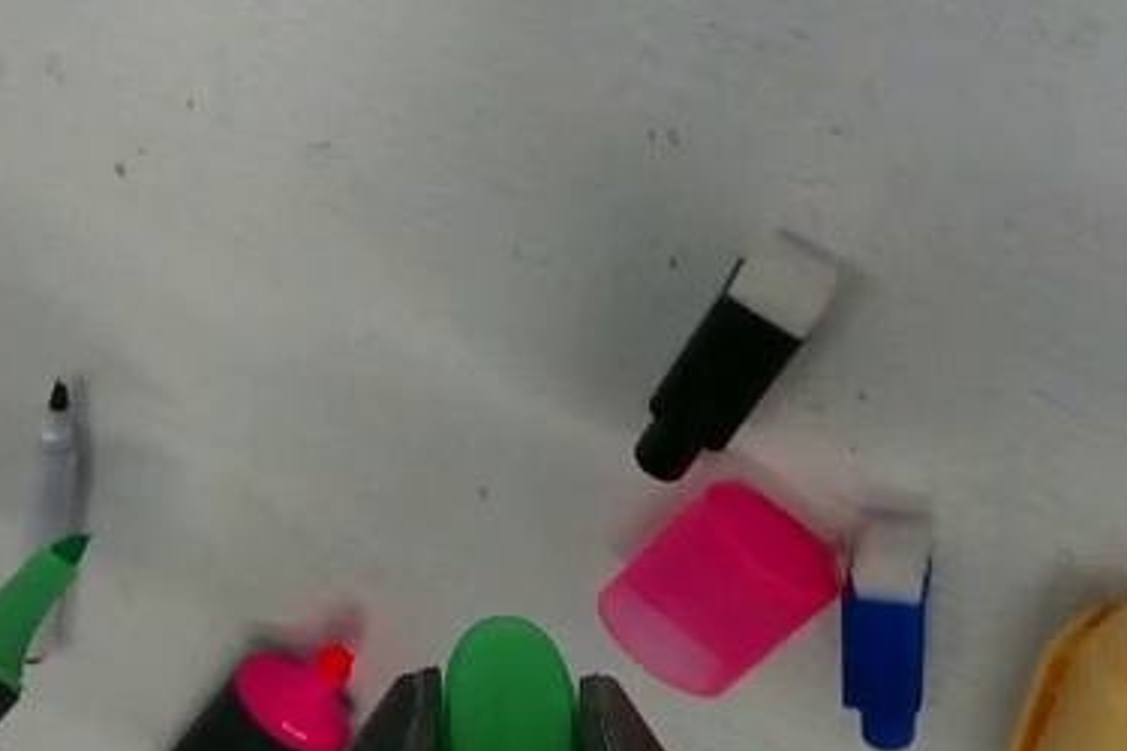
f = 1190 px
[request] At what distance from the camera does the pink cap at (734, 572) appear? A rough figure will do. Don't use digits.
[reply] One hundred seventy-six millimetres
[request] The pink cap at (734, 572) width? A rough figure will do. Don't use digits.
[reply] Thirty-four millimetres
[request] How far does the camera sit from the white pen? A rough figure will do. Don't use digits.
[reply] Two hundred forty-four millimetres
